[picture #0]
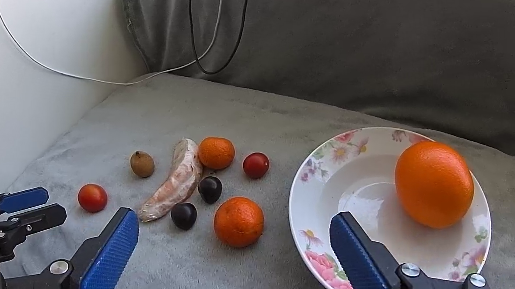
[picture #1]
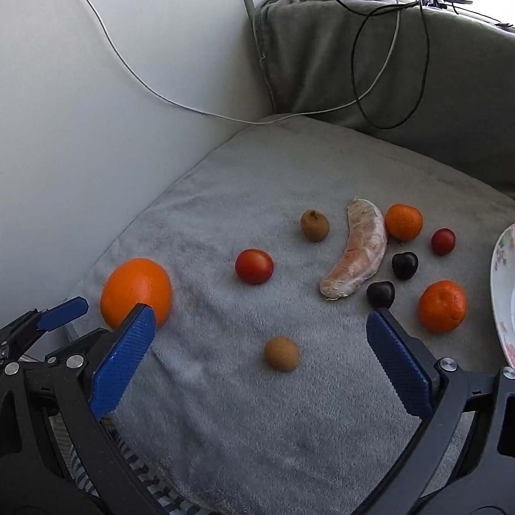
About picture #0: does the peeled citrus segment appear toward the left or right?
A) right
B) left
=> B)
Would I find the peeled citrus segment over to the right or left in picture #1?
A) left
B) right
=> B)
